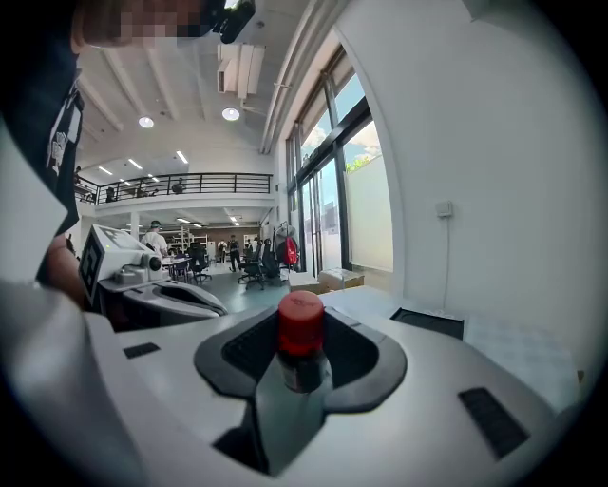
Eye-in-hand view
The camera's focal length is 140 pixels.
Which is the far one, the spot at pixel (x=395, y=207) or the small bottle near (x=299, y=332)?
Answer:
The spot at pixel (x=395, y=207) is the farther one.
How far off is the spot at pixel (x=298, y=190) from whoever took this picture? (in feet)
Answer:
That's 11.7 feet.
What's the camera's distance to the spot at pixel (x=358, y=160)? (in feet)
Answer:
Close to 5.5 feet.
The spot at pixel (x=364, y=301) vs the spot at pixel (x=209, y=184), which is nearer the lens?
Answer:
The spot at pixel (x=364, y=301), by the look of it.
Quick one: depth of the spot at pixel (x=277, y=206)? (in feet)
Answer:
Close to 14.9 feet.
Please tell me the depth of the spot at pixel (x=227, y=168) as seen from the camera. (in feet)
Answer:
Close to 15.0 feet.
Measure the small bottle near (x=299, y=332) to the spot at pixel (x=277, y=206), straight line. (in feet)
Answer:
Roughly 15.4 feet.
